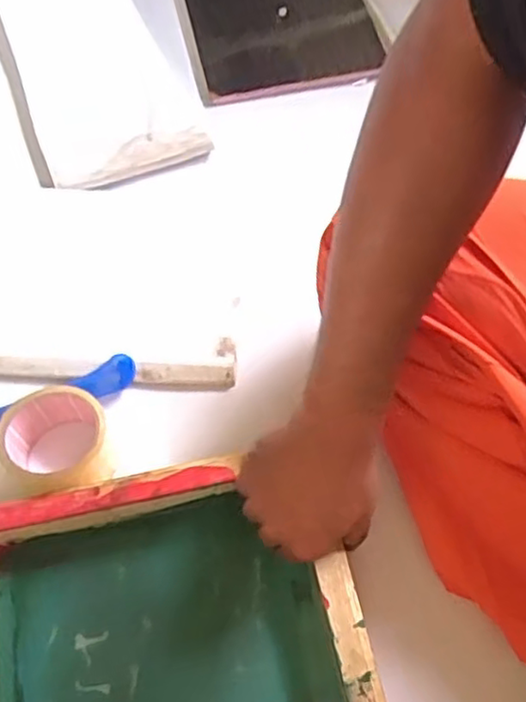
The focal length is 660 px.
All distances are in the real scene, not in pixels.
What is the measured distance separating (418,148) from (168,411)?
35.0cm

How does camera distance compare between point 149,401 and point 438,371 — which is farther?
point 149,401

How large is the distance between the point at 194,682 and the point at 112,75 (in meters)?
1.133

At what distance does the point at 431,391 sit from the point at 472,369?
1.37 inches

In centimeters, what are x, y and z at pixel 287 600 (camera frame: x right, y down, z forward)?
(2.1, 20.2, 50.1)

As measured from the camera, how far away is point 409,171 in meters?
0.373

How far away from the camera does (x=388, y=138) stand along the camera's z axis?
375mm

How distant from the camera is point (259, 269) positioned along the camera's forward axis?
0.824 m

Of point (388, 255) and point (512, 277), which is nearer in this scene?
point (388, 255)

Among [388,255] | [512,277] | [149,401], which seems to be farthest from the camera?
[149,401]

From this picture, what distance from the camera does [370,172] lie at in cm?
38.6

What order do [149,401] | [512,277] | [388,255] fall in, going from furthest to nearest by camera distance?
[149,401], [512,277], [388,255]

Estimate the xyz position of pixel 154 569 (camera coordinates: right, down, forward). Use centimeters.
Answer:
(-8.7, 18.3, 52.6)

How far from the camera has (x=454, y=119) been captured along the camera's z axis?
14.05 inches

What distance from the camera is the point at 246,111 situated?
2.623ft

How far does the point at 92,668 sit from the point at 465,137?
0.443 m

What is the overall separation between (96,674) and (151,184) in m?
0.516

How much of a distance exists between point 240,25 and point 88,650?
1465mm

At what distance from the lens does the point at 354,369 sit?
41.2 cm

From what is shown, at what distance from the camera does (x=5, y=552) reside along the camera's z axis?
1.763ft

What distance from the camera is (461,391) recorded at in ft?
1.500

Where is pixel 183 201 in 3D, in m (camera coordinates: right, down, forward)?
(-0.085, -0.157, 0.794)
